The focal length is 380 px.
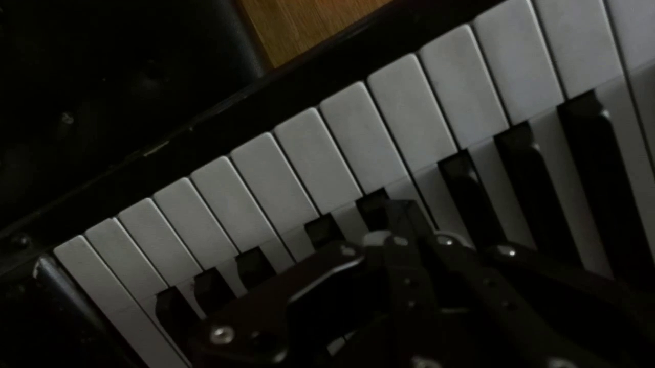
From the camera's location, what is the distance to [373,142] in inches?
6.63

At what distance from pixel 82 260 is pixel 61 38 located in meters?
0.380

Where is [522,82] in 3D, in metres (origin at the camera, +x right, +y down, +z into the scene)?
(0.079, -0.042, 0.155)

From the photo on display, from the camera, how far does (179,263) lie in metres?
0.198

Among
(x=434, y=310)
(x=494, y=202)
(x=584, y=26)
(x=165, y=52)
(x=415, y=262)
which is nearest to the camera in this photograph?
(x=434, y=310)

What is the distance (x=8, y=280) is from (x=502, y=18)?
0.275m

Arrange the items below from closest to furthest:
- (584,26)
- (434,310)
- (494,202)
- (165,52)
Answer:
1. (434,310)
2. (584,26)
3. (494,202)
4. (165,52)

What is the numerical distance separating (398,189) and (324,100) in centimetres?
5.3

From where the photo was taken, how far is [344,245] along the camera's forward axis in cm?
12.1

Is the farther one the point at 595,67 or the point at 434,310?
the point at 595,67

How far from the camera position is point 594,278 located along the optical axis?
0.350 feet

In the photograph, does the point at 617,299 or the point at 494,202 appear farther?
the point at 494,202

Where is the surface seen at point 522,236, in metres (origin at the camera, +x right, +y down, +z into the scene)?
(0.091, 0.024, 0.177)

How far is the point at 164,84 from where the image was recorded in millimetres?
454

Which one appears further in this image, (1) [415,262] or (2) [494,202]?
(2) [494,202]

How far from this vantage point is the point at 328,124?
16.8 cm

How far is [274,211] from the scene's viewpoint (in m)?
0.184

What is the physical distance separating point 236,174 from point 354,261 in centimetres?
8.7

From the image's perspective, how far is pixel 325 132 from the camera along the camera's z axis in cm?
16.9

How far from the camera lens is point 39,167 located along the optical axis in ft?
1.656

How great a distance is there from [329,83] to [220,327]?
11.9cm

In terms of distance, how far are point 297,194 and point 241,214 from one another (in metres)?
0.030

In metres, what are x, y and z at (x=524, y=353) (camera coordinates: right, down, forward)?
(0.037, 0.032, 0.072)
